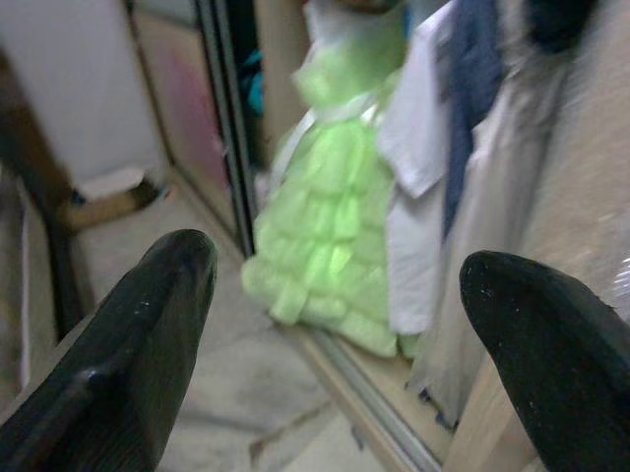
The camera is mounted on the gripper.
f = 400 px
Input: So how far is the light green frilly dress at (x=330, y=237) from the surface at (x=146, y=351)?
Output: 72.7 cm
Input: So how far is the surface at (x=529, y=323) from the surface at (x=273, y=330)?
Output: 107.0 cm
Input: So how far is the surface at (x=569, y=400) from the surface at (x=403, y=394)?
Output: 79.9 cm
Input: So how far is the surface at (x=241, y=82) from the surface at (x=406, y=364)?
Output: 74.8 cm
Input: From where the camera stands, is the light green frilly dress at (x=330, y=237) or the surface at (x=146, y=351) closer?
Output: the surface at (x=146, y=351)
Input: How far into the scene is the surface at (x=569, y=400), counting from the camera?
Output: 6.5 cm
Input: Need depth of the surface at (x=273, y=330) from the camera.
Output: 110.3 cm
Input: Check if the surface at (x=241, y=82) is closer to camera than the surface at (x=403, y=394). Answer yes or no.
Output: no
